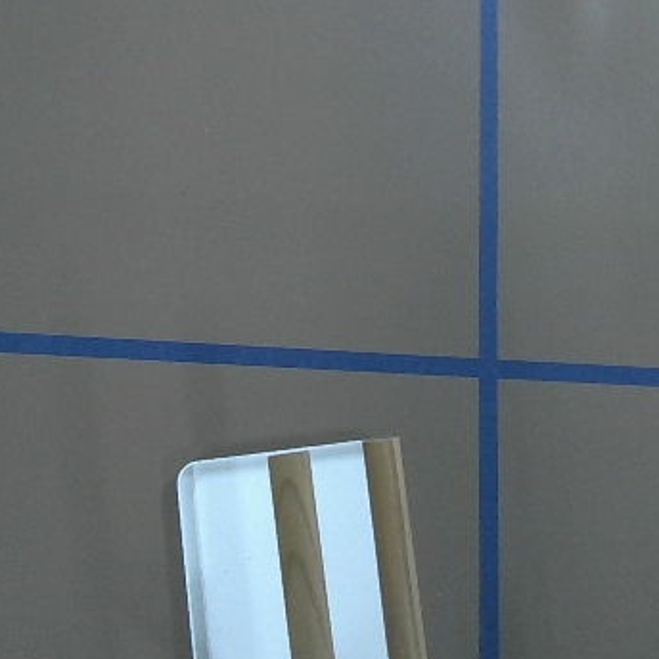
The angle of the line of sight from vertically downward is 14 degrees.
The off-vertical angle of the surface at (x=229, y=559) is 88 degrees.
